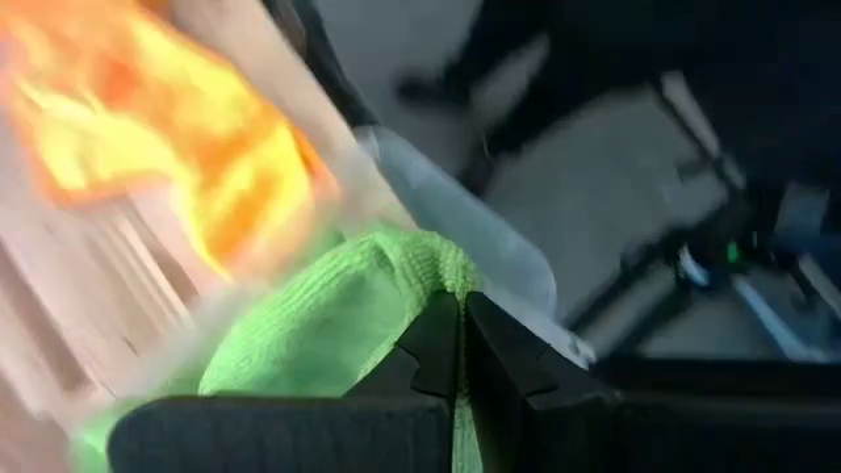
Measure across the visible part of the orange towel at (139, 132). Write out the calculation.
True size: about 17.8 cm
Edges: (96, 198), (198, 46)
Apparent size = sqrt((198 - 96)^2 + (198 - 46)^2) = 183 px
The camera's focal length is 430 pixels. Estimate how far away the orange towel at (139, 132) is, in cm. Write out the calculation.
Distance = focal length * true size / apparent size = 430 * 17.8 / 183 = 41.8 cm
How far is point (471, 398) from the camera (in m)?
0.09
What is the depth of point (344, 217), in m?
0.44
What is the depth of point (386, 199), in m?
0.46
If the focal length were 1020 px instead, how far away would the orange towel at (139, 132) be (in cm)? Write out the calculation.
Distance = focal length * true size / apparent size = 1020 * 17.8 / 183 = 99.2 cm
